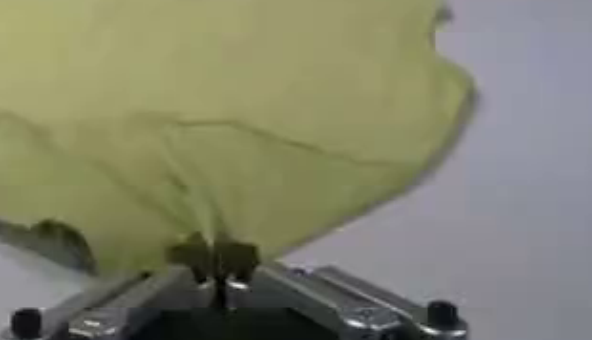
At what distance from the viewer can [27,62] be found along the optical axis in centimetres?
34.7

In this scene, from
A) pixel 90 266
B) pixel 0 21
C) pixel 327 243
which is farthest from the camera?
pixel 0 21

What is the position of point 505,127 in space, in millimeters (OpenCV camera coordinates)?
(108, -23, 351)

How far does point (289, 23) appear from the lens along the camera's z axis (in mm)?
435

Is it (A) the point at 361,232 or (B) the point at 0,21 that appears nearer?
(A) the point at 361,232

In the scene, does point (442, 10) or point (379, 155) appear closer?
point (379, 155)

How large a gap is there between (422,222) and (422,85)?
0.411ft

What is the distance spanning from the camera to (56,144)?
274 millimetres

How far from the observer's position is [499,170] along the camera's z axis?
31.3 cm

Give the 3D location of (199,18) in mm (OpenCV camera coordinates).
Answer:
(-67, -105, 427)

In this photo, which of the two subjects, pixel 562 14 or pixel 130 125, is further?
pixel 562 14

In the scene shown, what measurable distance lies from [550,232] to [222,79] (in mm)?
180

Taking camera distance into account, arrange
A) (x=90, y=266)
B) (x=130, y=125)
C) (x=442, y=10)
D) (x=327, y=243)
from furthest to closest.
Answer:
(x=442, y=10)
(x=130, y=125)
(x=327, y=243)
(x=90, y=266)

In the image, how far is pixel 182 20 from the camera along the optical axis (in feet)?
1.393

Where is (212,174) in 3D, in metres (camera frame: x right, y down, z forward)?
(-0.037, 0.002, 0.273)

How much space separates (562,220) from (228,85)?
0.175m

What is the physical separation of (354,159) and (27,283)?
6.06 inches

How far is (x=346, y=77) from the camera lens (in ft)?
1.224

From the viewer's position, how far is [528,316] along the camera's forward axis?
0.773ft

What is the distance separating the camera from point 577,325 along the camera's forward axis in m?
0.236

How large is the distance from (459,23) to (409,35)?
2.39 inches

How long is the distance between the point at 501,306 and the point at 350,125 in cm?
12.2

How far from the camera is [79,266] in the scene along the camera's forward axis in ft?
0.731
